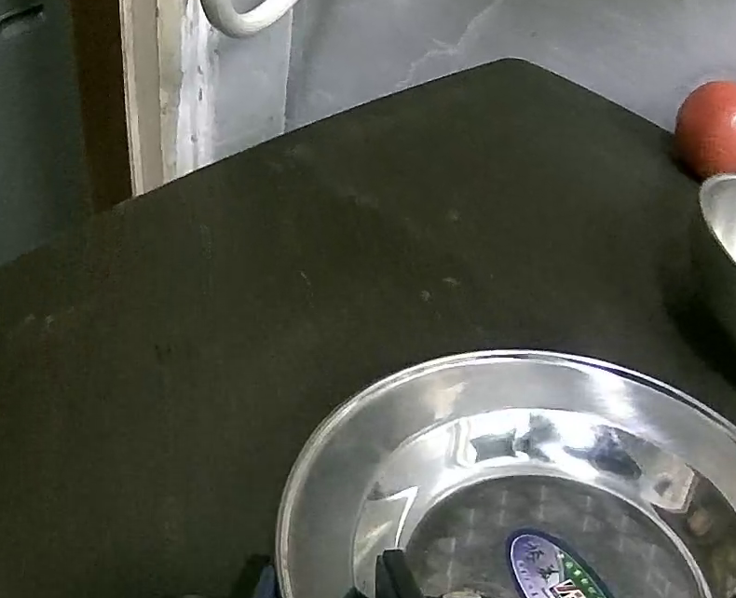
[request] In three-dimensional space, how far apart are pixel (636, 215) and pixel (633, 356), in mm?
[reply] Somewhere around 116 millimetres.
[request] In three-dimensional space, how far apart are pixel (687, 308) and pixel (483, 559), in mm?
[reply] Somewhere around 182 millimetres.
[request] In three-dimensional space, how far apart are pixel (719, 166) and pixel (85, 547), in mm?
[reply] Somewhere around 393 millimetres.
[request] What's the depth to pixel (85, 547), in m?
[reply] Estimated at 0.172 metres.
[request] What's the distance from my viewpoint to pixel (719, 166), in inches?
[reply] About 15.1 inches.
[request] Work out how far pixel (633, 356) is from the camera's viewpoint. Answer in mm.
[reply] It's 267 millimetres away.
